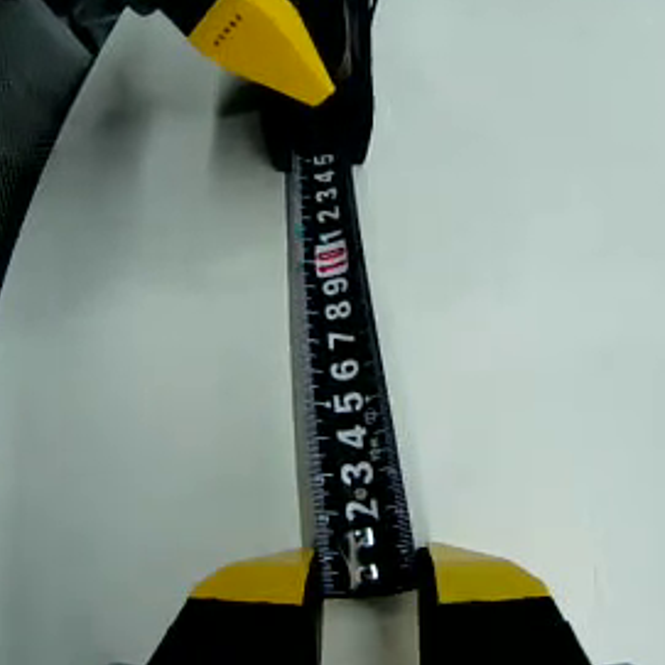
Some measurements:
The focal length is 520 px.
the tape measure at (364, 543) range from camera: 0.11 metres
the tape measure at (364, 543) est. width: 0.02 metres
